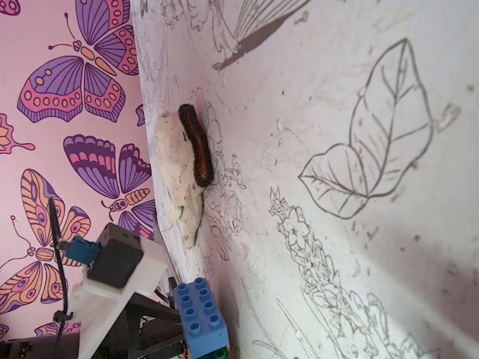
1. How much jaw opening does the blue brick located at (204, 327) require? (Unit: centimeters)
Probably around 3.1 cm.
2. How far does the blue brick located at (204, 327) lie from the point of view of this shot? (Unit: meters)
Close to 0.248 m.
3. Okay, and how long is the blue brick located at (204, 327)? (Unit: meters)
It measures roughly 0.065 m.
